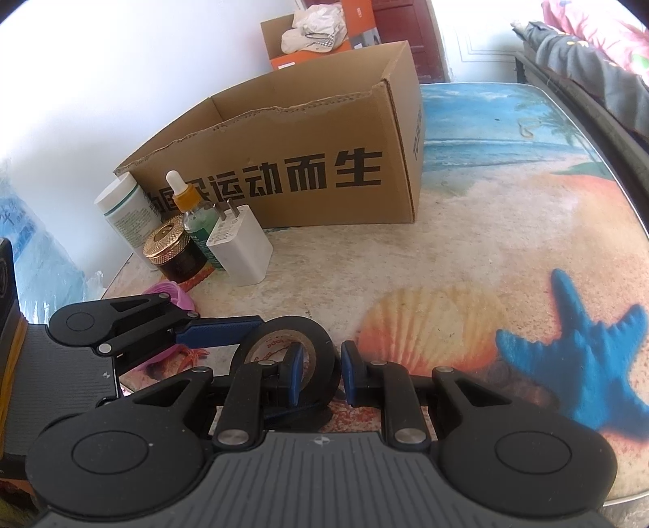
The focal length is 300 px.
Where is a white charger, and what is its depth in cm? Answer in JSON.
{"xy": [237, 241], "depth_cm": 20.0}
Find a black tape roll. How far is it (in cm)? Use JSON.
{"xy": [271, 338], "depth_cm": 15.3}
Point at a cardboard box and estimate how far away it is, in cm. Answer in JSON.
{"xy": [321, 141], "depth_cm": 17.9}
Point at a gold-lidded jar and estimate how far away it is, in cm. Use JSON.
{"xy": [170, 248], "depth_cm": 23.8}
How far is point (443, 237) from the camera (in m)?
0.198
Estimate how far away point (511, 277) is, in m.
0.160
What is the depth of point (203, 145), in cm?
20.6
